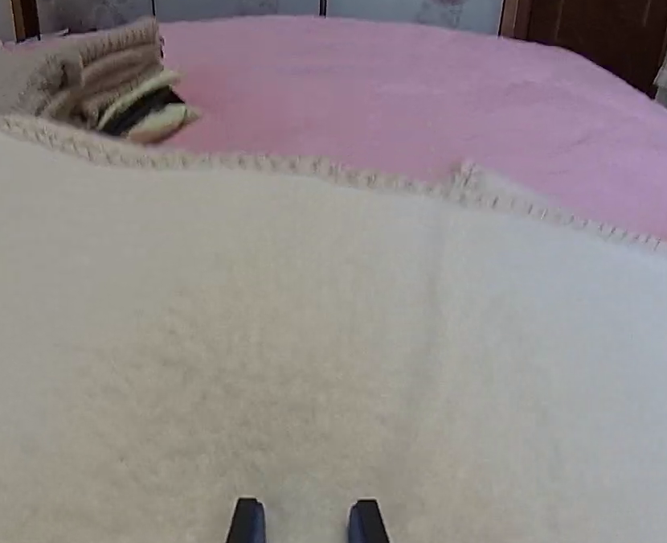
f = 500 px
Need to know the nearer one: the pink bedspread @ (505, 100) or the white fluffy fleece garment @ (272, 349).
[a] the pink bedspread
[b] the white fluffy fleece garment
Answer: b
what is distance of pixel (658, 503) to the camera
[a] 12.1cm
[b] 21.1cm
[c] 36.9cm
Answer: a
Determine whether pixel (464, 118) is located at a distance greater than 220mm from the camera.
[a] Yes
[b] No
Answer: a
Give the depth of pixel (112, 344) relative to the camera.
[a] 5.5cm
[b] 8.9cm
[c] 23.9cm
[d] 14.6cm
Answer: d
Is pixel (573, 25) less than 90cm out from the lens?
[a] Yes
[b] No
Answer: b
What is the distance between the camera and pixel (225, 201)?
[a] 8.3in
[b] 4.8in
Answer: a
